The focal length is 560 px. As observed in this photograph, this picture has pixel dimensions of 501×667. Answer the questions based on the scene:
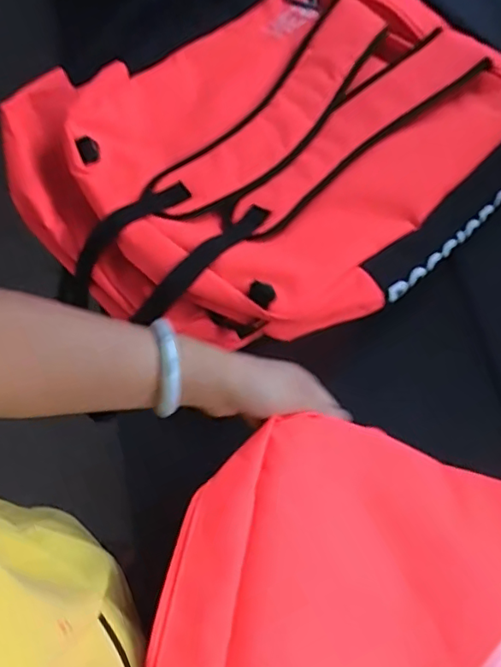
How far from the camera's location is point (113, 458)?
59.6 centimetres

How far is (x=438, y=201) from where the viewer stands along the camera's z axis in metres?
0.66

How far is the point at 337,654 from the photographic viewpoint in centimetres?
39.7

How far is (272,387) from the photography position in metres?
0.44

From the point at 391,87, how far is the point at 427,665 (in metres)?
0.62

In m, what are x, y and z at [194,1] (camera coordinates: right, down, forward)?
(-0.085, -0.487, 0.889)

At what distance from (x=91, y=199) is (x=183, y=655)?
47.8 centimetres

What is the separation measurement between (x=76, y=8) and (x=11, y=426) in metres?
0.78

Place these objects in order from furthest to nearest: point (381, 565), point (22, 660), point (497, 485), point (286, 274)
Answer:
point (286, 274) → point (497, 485) → point (381, 565) → point (22, 660)

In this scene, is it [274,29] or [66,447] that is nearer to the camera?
[66,447]

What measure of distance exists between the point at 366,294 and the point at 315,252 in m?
0.07

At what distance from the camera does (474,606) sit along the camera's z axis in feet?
1.38

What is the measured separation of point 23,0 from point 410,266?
87.7 centimetres

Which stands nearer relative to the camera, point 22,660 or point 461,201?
point 22,660

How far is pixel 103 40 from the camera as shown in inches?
31.98

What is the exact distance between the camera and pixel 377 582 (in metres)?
0.42

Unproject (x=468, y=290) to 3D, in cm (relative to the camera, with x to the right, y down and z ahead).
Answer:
(26.9, -5.0, 73.1)

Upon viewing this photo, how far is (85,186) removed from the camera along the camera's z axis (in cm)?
62.4

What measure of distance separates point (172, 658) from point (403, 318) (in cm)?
52.0

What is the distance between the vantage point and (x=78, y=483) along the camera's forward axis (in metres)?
0.59

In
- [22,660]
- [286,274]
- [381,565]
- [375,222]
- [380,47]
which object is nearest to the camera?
[22,660]

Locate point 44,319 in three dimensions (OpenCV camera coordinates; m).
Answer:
(-0.139, -0.009, 0.373)

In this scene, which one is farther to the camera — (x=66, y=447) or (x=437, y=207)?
(x=437, y=207)
